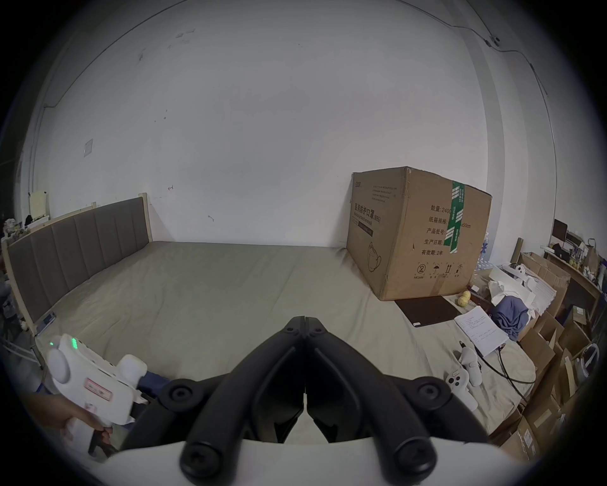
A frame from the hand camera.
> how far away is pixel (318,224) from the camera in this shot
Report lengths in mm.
1164mm
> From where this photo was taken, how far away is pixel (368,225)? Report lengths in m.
0.823m
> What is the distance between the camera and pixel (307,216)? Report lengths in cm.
114.3cm
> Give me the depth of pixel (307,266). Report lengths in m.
0.887m
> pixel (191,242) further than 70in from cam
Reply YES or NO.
NO
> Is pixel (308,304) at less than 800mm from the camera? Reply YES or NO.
YES
